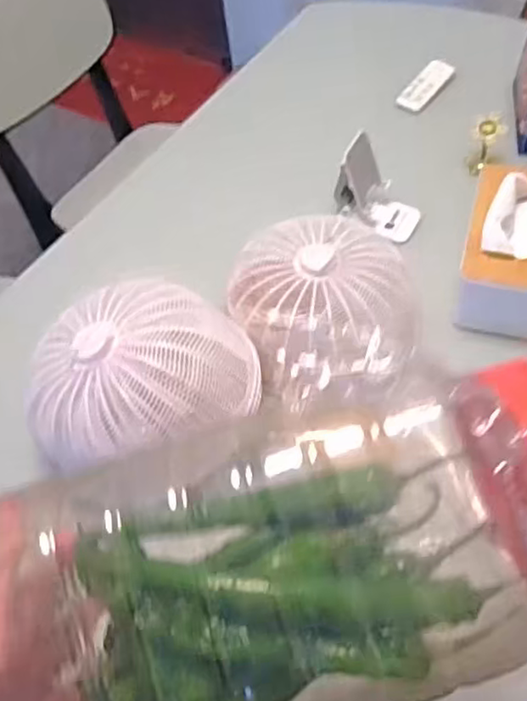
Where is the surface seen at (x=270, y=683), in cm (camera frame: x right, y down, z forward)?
(0.4, 16.7, 32.3)

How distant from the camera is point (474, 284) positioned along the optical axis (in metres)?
0.77

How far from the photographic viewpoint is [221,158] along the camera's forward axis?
107.3 centimetres

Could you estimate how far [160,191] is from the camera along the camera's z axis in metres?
1.06

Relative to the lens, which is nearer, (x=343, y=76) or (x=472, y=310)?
(x=472, y=310)

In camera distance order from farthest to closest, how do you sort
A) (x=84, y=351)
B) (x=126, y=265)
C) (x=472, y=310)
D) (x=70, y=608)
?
(x=126, y=265)
(x=472, y=310)
(x=84, y=351)
(x=70, y=608)

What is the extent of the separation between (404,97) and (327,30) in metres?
0.16

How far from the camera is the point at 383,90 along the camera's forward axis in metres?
1.09

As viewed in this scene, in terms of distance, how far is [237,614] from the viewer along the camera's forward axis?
1.058ft

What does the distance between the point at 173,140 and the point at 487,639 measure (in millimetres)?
925

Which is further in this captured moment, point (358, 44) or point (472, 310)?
point (358, 44)

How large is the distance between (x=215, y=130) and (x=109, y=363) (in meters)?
0.56

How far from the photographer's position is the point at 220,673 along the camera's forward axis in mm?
320

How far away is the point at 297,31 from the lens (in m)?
1.09

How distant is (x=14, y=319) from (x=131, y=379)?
39.0cm

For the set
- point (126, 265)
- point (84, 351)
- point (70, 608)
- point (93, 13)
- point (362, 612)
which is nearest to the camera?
point (362, 612)

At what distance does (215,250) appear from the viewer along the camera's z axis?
3.541ft

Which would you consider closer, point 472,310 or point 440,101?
point 472,310

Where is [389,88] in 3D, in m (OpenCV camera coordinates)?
(0.213, -0.435, 1.095)

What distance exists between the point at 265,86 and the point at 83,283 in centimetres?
42.4

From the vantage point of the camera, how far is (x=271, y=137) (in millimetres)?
1070

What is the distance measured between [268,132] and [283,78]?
90mm

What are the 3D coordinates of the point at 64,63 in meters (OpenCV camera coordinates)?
(-0.419, -0.612, 1.472)
